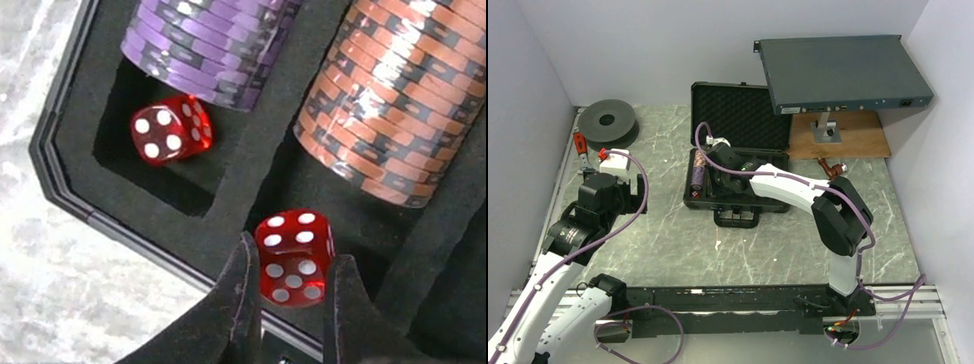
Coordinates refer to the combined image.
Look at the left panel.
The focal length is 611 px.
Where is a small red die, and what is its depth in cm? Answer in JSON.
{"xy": [171, 129], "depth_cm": 17.4}
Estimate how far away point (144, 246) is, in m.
0.178
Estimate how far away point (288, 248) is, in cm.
14.4
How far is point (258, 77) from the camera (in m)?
0.156
